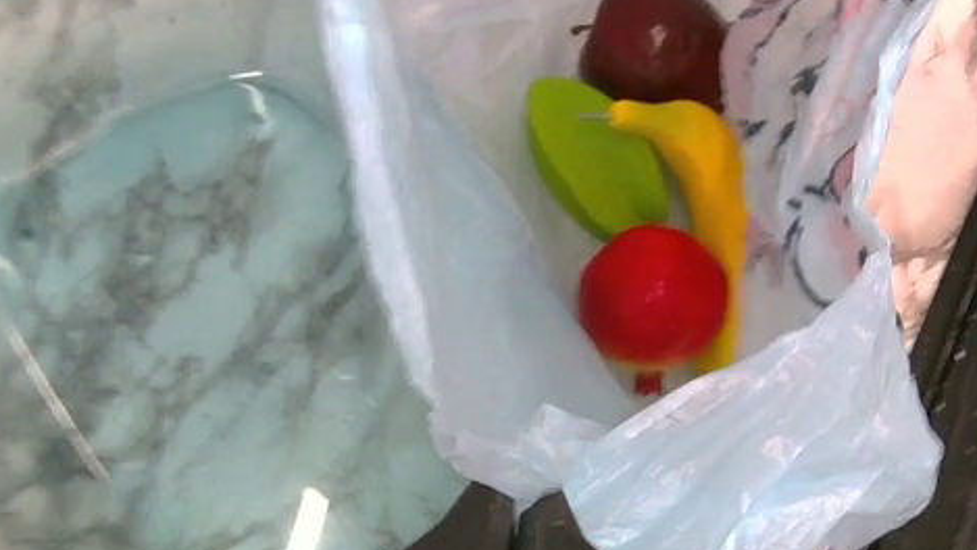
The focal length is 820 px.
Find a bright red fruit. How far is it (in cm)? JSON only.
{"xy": [655, 290], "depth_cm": 38.8}
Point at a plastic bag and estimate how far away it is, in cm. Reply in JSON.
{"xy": [792, 453], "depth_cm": 16.6}
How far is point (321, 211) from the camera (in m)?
0.431
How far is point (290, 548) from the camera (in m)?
0.409
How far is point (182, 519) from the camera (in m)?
0.401
